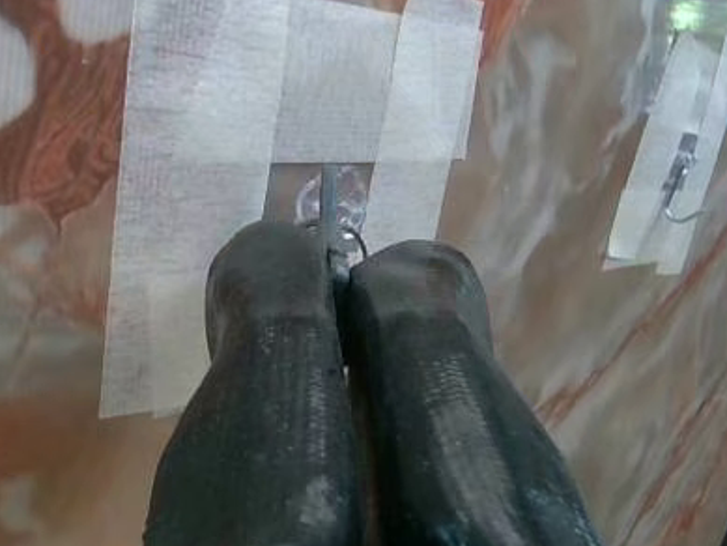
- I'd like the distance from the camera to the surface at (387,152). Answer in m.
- 0.177 meters or so.
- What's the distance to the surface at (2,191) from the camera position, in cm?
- Roughly 11.3 centimeters from the viewpoint.
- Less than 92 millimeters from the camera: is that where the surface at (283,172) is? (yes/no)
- no
